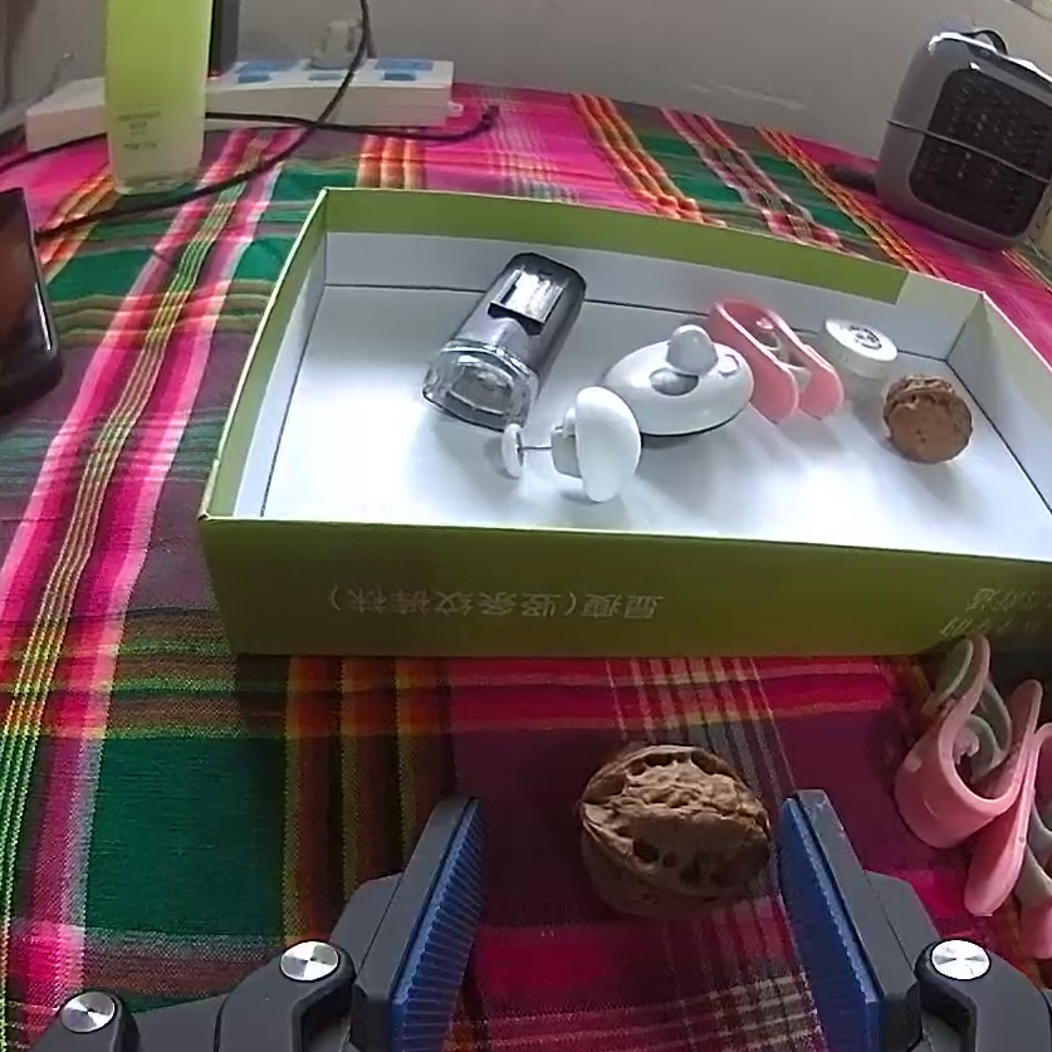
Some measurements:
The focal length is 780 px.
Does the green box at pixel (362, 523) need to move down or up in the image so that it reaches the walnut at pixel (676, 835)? down
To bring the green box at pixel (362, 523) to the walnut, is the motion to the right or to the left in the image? right
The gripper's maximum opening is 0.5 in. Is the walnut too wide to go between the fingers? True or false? true
